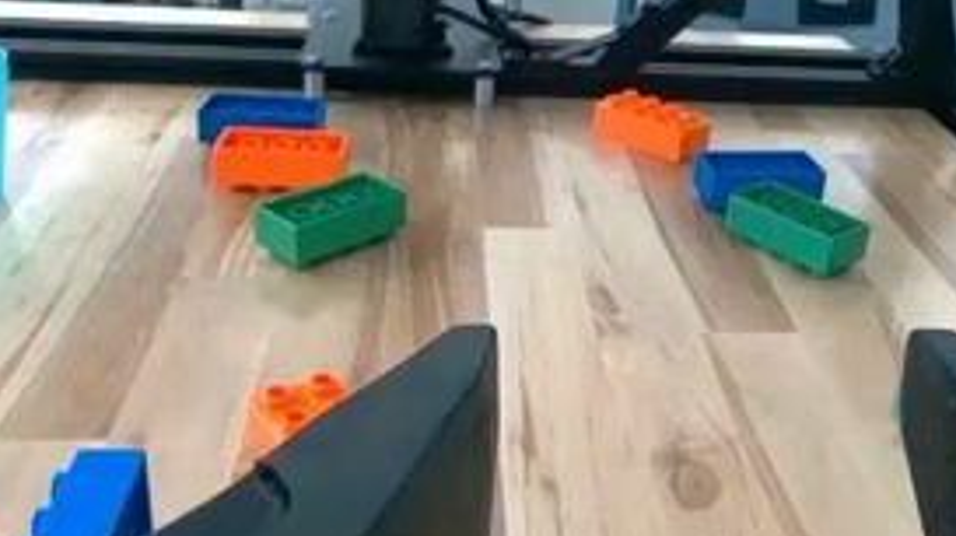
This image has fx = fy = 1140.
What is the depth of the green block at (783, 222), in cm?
56.6
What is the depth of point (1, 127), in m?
0.542
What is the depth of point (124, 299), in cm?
47.0
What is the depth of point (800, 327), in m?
0.494
